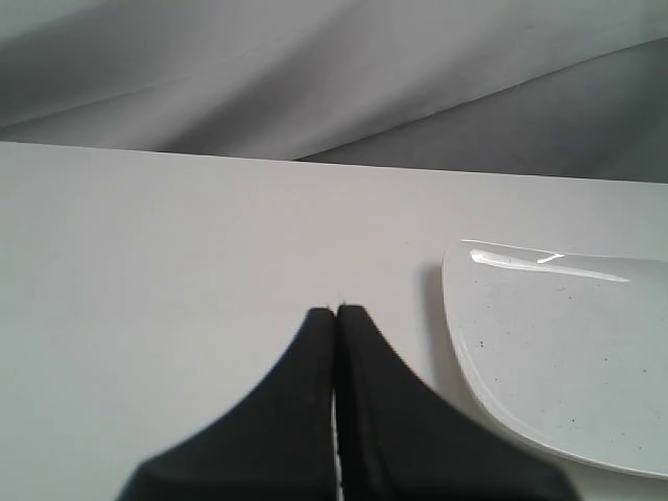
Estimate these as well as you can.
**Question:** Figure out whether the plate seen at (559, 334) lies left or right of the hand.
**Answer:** Right.

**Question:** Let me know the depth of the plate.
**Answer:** 16.3 inches.

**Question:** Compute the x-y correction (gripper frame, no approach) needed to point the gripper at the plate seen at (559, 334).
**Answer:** Right: 7.1 inches, down: 6.0 inches.

